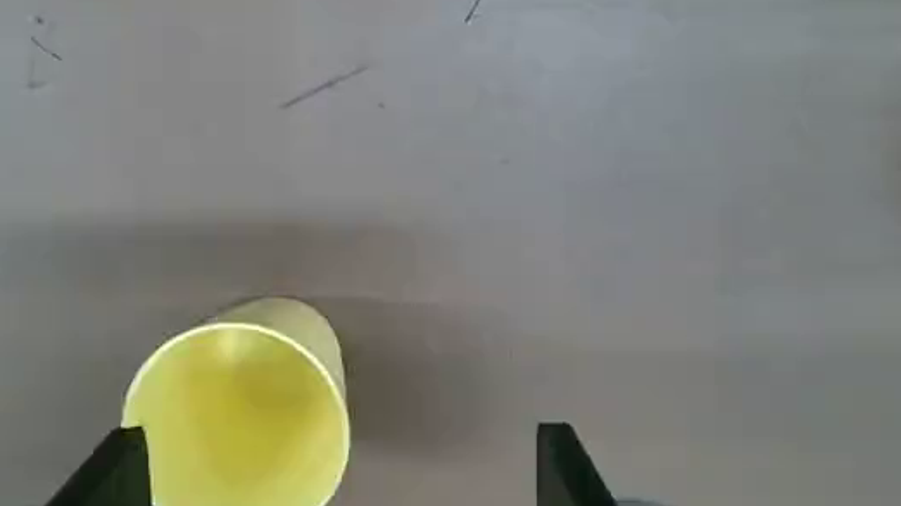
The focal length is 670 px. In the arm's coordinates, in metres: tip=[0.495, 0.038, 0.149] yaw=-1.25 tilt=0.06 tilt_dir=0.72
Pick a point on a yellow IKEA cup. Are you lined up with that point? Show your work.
Yellow IKEA cup: at (235, 399)
Where the gripper would land: (376, 298)
Error right in the picture ≈ -0.060 m
Error up in the picture ≈ -0.041 m
Picture right, in the arm's axes = (cos(yaw), sin(yaw)) = (cos(-1.25), sin(-1.25)) = (0.315, -0.949)
Picture up, in the arm's axes = (-sin(yaw), cos(yaw)) = (0.949, 0.315)
Move = error right × picture right + error up × picture up = -0.060 × (0.315, -0.949) + (-0.041) × (0.949, 0.315) = (-0.058, 0.044) m
Goal = tip + move = (0.495, 0.038) + (-0.058, 0.044) = (0.437, 0.082) m
Length of the move = √((-0.058)² + 0.044²) = 0.073 m
Lined up (within 0.02 m)? 0.073 ≥ 0.02, so no
